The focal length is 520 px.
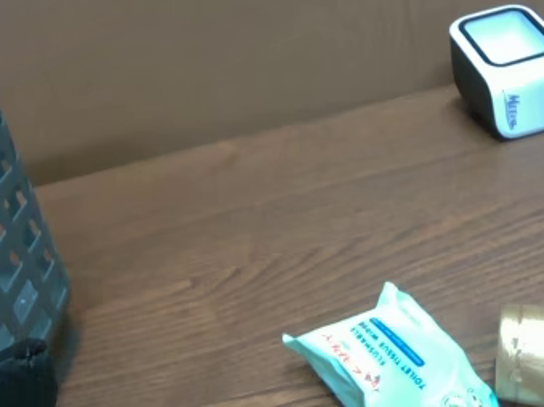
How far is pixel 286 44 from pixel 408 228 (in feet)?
0.959

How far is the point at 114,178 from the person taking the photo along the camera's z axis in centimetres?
61.7

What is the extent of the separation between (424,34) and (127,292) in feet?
1.379

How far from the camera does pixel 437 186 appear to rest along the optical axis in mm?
428

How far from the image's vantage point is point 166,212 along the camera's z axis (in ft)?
1.695

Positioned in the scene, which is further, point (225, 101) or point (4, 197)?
point (225, 101)

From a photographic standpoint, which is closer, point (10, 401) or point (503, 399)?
point (10, 401)

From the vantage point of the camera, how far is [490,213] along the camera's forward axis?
0.380 meters

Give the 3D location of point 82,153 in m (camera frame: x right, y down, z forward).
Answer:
(-0.230, -0.063, 0.659)

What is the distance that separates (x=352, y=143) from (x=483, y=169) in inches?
5.80

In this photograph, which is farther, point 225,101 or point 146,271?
point 225,101

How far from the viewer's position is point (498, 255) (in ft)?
1.117

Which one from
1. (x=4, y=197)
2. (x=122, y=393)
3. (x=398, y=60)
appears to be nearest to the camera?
(x=4, y=197)

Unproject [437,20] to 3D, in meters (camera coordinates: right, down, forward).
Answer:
(0.188, -0.209, 0.570)

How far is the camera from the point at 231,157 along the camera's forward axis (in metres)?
0.583

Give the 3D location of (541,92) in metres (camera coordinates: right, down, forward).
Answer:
(0.238, -0.098, 0.436)

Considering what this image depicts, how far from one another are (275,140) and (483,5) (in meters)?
0.281

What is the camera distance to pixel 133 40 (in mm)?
588

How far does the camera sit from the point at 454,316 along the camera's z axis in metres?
0.308

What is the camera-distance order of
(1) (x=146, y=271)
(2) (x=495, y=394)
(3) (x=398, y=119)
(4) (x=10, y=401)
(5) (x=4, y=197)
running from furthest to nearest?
(3) (x=398, y=119), (1) (x=146, y=271), (5) (x=4, y=197), (2) (x=495, y=394), (4) (x=10, y=401)

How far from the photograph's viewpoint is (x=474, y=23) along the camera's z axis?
49.2 centimetres

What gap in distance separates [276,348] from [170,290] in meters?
0.115

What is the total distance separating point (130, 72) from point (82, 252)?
0.225 m
